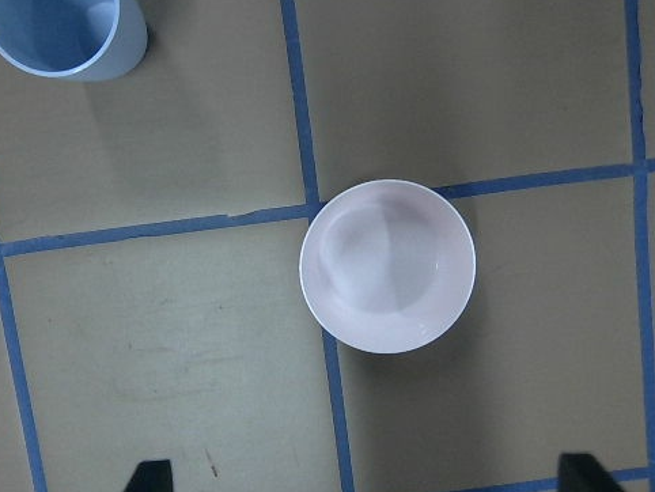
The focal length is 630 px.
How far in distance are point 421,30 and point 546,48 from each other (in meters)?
0.09

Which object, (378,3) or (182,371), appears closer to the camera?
(378,3)

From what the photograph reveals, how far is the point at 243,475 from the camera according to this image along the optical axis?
494 mm

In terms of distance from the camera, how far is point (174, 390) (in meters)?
0.48

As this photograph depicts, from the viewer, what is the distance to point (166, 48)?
448 millimetres

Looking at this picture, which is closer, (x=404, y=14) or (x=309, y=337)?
(x=404, y=14)

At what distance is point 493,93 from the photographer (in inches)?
17.96

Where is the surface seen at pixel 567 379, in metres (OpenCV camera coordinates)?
(0.184, 0.103, 0.488)

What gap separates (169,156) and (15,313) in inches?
6.61

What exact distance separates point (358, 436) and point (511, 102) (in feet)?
0.91

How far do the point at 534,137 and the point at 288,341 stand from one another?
0.774 ft

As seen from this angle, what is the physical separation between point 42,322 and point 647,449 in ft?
1.56

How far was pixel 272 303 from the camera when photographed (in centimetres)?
47.5

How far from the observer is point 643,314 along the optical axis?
0.48 meters

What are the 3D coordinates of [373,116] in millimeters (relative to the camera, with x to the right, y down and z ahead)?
(33, -94, 457)

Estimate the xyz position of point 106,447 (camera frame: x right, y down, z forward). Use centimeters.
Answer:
(-17.3, 15.8, 48.9)

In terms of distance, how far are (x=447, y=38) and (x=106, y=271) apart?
0.30 meters

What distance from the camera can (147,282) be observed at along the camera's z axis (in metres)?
0.47

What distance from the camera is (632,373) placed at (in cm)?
48.9

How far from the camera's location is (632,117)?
46.1 cm

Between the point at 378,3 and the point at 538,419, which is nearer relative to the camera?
the point at 378,3
